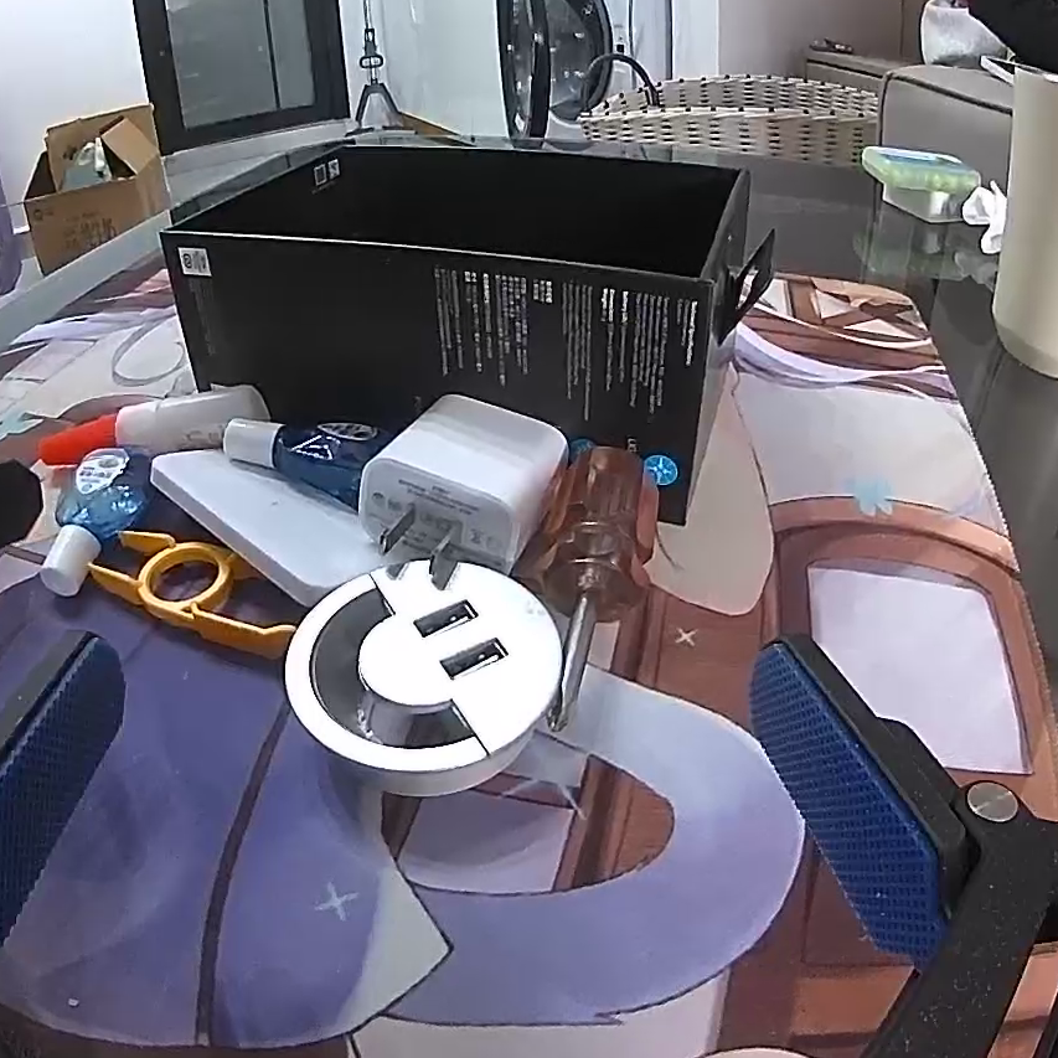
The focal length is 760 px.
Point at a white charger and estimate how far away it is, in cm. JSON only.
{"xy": [465, 480], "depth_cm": 18.1}
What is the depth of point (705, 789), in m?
0.139
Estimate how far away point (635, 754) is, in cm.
14.9
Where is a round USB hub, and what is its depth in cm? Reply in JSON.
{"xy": [422, 681], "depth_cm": 15.0}
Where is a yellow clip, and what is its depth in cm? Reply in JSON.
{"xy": [186, 582], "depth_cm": 20.4}
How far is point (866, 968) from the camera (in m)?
0.098
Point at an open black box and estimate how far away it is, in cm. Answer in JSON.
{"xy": [465, 300], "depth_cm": 20.1}
